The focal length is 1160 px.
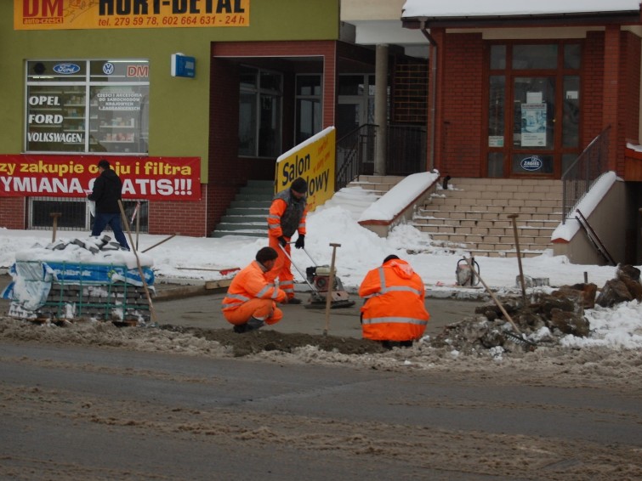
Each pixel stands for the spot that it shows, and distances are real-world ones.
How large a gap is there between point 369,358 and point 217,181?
14.8 m

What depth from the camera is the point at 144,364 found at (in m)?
10.4

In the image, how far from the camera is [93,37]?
2560 centimetres

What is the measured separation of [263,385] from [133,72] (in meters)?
17.1

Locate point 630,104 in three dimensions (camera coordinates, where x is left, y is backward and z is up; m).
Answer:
(-6.36, -23.94, 2.80)

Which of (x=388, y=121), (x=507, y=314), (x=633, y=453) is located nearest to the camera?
(x=633, y=453)

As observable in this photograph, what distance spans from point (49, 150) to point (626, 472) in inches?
836

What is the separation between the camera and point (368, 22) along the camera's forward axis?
80.2 ft

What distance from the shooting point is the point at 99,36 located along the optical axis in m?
25.6

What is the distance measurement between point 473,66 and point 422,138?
290 centimetres

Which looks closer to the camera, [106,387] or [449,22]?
[106,387]

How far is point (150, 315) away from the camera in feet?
41.7

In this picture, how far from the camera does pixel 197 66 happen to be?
2503 centimetres

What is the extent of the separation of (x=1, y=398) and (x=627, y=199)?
18061 millimetres

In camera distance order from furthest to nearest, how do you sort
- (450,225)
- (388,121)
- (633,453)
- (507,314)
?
(388,121), (450,225), (507,314), (633,453)

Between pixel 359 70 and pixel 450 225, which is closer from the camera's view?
pixel 450 225

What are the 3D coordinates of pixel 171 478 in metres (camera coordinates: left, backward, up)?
(0.85, -6.60, -1.35)

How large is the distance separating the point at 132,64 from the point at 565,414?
18666 millimetres

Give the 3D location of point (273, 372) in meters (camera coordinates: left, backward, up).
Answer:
(0.42, -10.30, -1.17)

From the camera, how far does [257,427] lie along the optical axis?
7.95 metres

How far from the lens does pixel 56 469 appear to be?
672cm

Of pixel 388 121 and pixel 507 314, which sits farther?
pixel 388 121

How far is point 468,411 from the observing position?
8.65 meters
